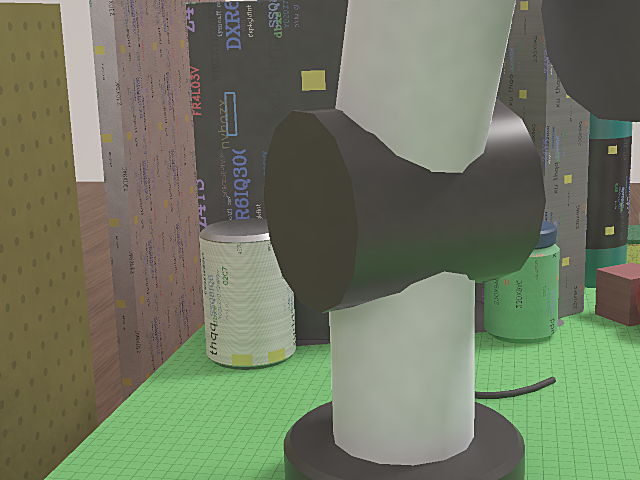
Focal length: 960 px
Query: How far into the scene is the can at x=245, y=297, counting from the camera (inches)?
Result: It's roughly 29.4 inches from the lens.
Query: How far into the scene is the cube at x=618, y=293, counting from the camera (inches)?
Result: It's roughly 33.3 inches from the lens.
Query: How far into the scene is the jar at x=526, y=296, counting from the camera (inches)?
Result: It's roughly 31.1 inches from the lens.
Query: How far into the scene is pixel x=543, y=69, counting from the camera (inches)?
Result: It's roughly 31.8 inches from the lens.
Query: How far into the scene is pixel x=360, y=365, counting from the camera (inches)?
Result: It's roughly 20.3 inches from the lens.
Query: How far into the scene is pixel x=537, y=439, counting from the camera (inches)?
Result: It's roughly 24.6 inches from the lens.
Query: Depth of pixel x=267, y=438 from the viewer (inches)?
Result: Its depth is about 25.2 inches.
